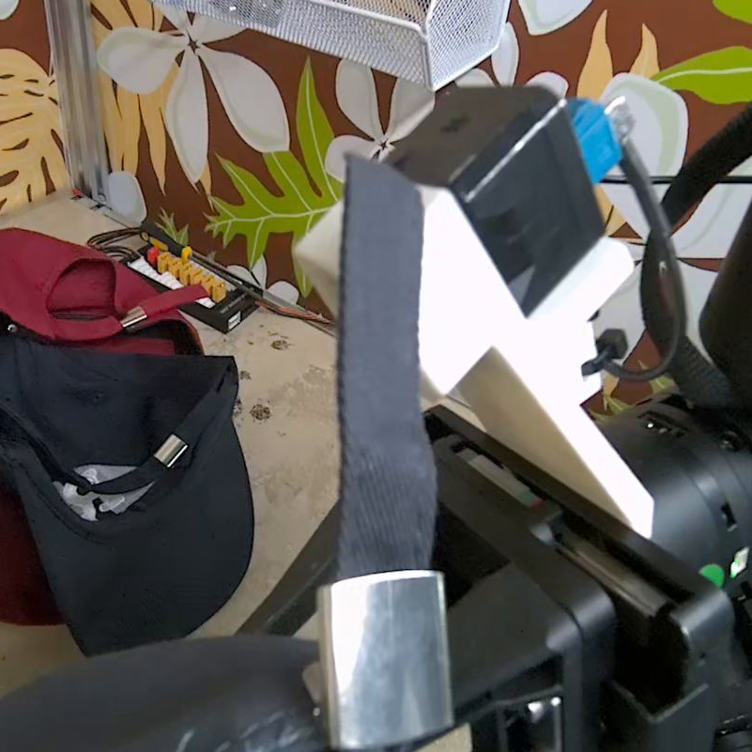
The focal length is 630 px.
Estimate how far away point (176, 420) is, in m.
0.46
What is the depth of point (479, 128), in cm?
10.4
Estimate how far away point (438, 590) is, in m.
0.09
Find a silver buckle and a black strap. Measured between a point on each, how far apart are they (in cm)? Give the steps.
Silver buckle: pixel (384, 656), depth ≈ 8.6 cm
Black strap: pixel (380, 374), depth ≈ 8.8 cm
Gap across the image ≈ 3.6 cm
Depth gap = 8.8 − 8.6 = 0.2 cm
Total distance = √(gap across the image² + depth gap²) = √(3.6² + 0.2²) = 3.6 cm
